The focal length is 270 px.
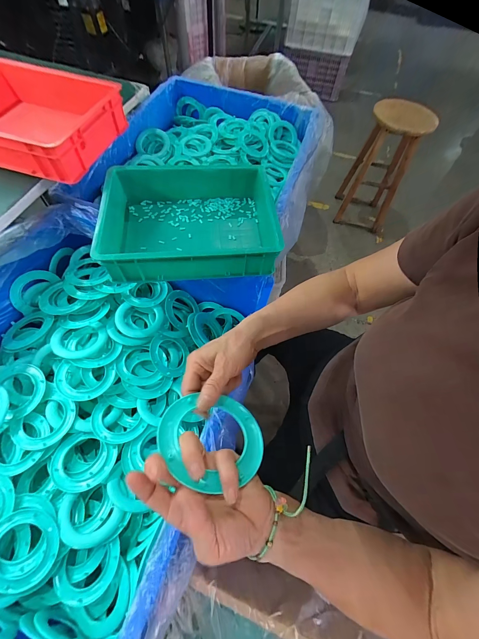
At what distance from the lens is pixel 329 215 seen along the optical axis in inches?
67.80

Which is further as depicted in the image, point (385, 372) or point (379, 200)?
point (379, 200)

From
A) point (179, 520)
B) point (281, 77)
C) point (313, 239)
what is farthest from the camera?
point (313, 239)

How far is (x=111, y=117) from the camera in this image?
622 millimetres

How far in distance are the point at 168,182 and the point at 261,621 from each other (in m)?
0.788

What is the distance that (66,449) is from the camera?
502 millimetres

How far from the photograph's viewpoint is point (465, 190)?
1.632 m

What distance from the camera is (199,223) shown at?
24.82 inches

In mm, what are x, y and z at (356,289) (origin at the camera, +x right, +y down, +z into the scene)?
(166, -43, 385)

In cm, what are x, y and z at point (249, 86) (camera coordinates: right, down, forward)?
(5.9, -134.5, 156.7)

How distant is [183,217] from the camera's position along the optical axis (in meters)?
0.636

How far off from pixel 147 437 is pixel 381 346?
18.47 inches

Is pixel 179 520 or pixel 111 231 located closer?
pixel 179 520

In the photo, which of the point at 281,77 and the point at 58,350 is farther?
the point at 281,77

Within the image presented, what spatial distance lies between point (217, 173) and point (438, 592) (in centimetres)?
72.5

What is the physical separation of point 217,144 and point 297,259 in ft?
2.496

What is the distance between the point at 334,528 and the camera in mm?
263

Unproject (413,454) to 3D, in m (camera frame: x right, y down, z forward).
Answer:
(0.135, 0.104, 0.210)

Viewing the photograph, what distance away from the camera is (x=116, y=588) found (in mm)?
439

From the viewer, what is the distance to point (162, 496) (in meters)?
0.252

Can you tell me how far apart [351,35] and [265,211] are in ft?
7.715

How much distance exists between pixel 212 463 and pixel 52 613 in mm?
461

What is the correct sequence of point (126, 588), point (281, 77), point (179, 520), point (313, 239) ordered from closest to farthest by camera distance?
point (179, 520)
point (126, 588)
point (281, 77)
point (313, 239)
